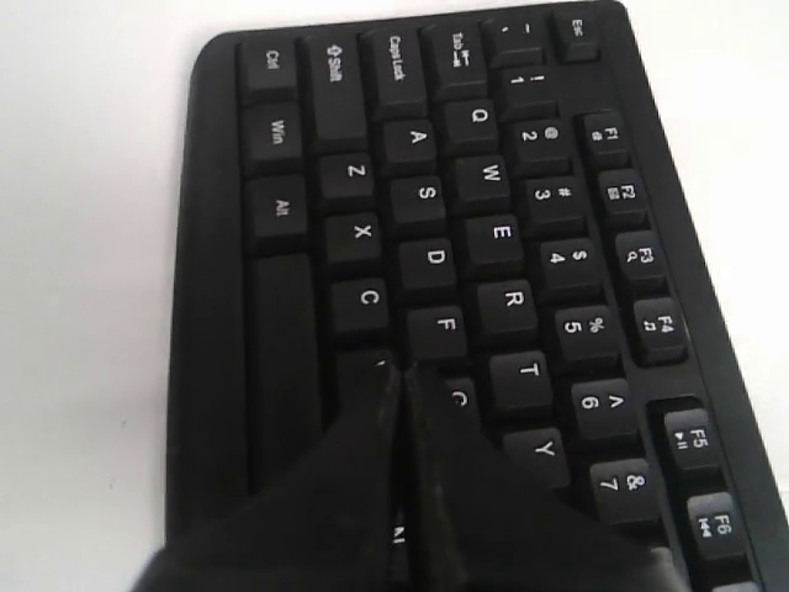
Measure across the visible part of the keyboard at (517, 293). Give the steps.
Physical span ≈ 14.5 cm
Opposite edges: (175, 288), (714, 297)
Span in pixels = √((714 - 175)² + (297 - 288)²) = 539 px
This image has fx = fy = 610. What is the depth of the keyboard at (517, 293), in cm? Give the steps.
Distance from the camera = focal length × physical span / span in pixels = 610 × 14.5 / 539 = 16.4 cm
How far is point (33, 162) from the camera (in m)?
0.190
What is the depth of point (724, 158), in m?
0.203
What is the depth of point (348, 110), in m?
0.178
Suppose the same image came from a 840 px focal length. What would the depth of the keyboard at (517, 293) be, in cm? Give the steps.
Distance from the camera = focal length × physical span / span in pixels = 840 × 14.5 / 539 = 22.6 cm
